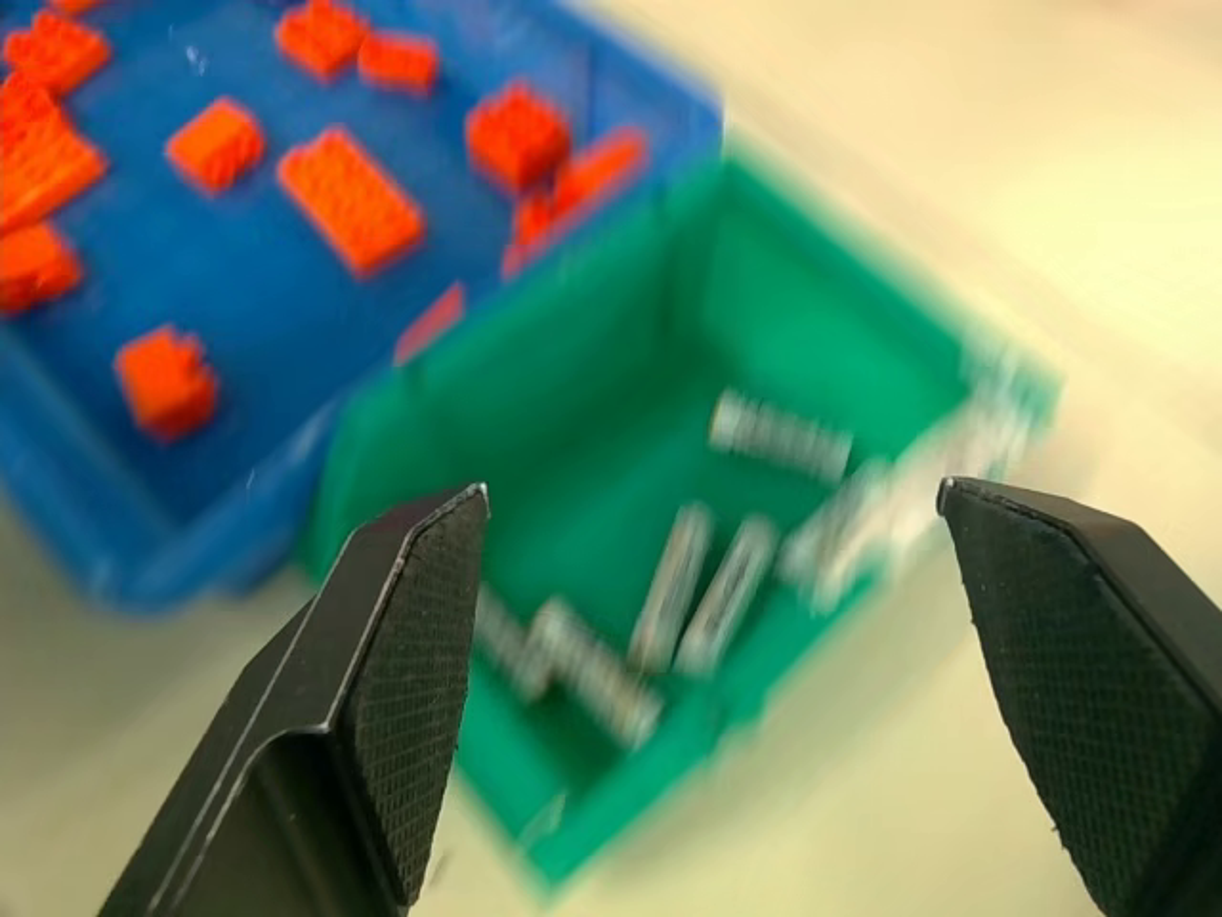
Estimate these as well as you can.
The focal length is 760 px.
Trimming one side off the image so that the orange brick @ (350,199) is cut out, which side goes, the right or left? -> left
Which side of the small silver-grey cylindrical battery @ (669,602), right or left from the camera's view, is farther from the orange brick @ (350,199) for a hand to reach in? -> right
